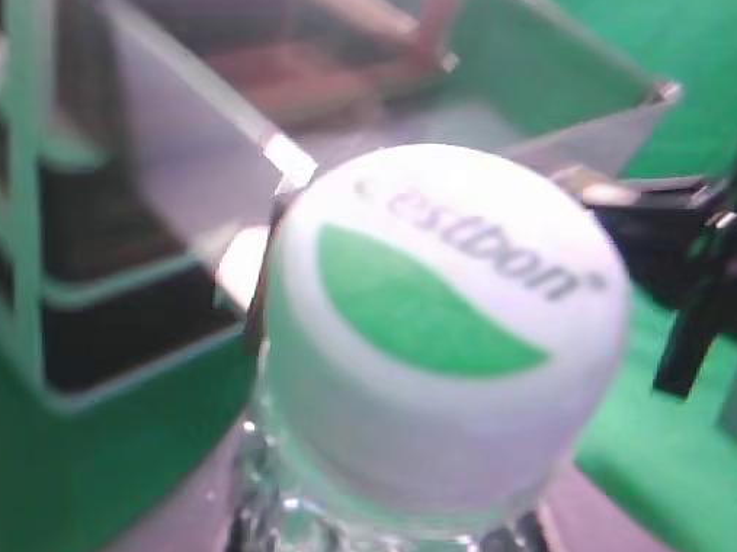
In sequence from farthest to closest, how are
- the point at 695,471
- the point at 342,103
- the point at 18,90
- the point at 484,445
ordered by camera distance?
the point at 695,471
the point at 342,103
the point at 18,90
the point at 484,445

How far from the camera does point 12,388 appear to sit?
50.0cm

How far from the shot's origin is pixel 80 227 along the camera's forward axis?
40.9 centimetres

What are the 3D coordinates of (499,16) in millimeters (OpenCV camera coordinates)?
(93, -185, 509)

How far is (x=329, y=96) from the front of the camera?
1.550 feet

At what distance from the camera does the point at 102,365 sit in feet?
1.598

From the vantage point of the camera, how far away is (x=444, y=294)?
6.7 cm

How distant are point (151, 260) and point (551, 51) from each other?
11.98 inches

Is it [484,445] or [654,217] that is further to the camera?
[654,217]

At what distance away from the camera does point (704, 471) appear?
1.931 feet

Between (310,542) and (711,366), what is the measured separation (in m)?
0.709

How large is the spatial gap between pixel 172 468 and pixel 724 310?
0.351 metres

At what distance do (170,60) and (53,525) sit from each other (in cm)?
28.4

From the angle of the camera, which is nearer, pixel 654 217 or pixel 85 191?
pixel 654 217

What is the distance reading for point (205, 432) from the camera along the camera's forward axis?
1.679ft

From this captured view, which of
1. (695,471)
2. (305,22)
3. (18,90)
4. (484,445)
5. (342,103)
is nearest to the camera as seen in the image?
(484,445)

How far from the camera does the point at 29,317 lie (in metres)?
0.454

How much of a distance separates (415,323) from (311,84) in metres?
0.412

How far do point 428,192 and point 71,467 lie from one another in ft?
1.500

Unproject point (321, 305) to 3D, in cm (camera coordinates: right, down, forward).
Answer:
(-0.4, 0.3, 6.8)

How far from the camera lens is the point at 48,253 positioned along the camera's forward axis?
16.38 inches

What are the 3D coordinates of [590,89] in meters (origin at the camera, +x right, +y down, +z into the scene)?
(0.150, -0.126, 0.481)

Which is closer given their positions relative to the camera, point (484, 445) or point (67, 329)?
point (484, 445)
